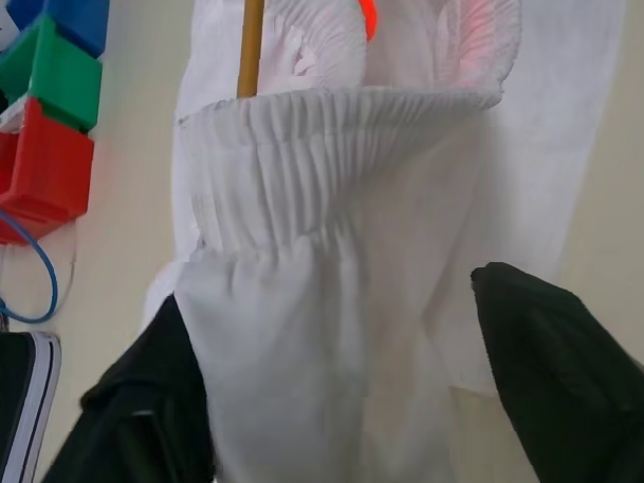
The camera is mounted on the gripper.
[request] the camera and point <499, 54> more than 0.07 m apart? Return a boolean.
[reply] true
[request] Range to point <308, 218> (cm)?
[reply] 6.4 cm
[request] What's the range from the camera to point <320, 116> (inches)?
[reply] 2.4 in
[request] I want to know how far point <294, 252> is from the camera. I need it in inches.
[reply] 2.5 in
